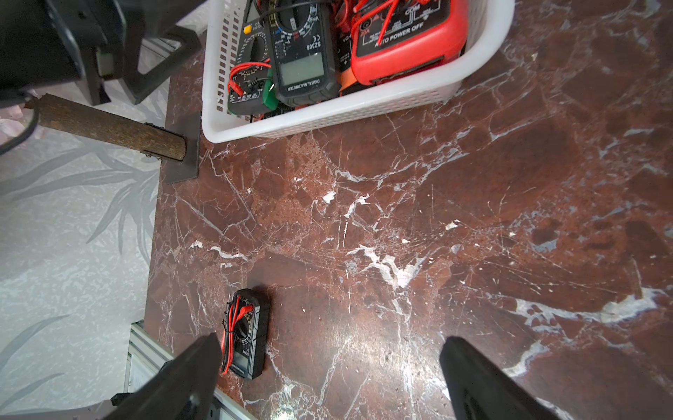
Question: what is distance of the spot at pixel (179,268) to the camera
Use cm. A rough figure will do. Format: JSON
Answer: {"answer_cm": 54}

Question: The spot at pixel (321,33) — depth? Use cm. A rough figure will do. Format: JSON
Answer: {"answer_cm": 21}

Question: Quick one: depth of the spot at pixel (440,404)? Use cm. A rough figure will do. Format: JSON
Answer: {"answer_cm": 24}

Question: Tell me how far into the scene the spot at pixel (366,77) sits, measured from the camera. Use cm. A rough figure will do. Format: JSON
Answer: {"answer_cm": 20}

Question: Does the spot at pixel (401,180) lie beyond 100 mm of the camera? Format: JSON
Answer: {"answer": true}

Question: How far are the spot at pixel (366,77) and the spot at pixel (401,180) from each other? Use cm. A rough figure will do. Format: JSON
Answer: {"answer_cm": 12}

